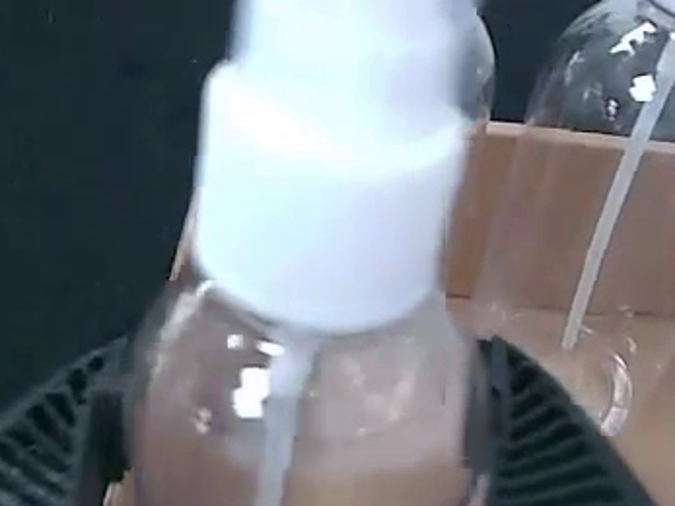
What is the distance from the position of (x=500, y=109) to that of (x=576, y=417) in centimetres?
18.4

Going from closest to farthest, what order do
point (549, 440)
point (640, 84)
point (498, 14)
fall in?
point (549, 440) < point (640, 84) < point (498, 14)

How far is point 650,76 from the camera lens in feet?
0.49

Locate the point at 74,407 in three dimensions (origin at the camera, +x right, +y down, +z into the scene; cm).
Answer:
(-3.3, 2.0, 11.0)

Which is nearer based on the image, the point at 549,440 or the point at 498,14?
the point at 549,440

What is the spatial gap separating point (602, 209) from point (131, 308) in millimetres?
113

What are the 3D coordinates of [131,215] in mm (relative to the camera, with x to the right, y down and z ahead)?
(-56, -10, 237)

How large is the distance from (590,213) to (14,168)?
0.16 m

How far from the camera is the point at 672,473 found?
203mm

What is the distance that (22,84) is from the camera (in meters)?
0.27

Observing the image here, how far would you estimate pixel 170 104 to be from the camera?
270 mm

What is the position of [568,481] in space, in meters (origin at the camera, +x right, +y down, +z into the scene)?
(0.025, 0.025, 0.102)

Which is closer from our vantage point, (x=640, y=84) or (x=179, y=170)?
(x=640, y=84)

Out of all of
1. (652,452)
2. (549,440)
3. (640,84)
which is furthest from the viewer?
(652,452)

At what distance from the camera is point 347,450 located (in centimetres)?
10.1

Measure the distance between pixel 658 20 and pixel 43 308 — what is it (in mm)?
149

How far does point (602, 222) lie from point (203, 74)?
0.505 ft

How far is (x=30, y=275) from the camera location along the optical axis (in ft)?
0.72

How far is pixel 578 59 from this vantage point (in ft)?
0.52

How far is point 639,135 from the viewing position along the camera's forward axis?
15.2 cm

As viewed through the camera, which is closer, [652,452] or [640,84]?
[640,84]

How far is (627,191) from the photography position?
163 millimetres

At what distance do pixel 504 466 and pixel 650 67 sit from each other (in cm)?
7.8
